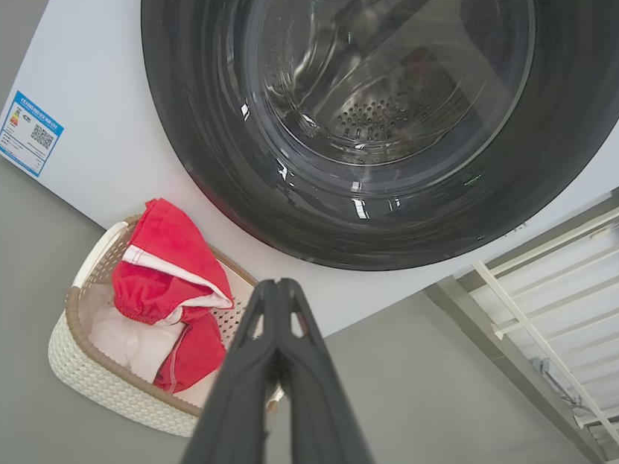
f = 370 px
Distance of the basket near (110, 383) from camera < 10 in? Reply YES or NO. NO
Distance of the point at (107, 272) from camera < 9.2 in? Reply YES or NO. NO
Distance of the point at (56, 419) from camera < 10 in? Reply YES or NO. NO
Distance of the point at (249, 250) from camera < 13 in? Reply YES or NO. NO
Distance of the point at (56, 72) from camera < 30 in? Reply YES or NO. YES
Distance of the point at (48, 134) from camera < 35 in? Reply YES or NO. YES
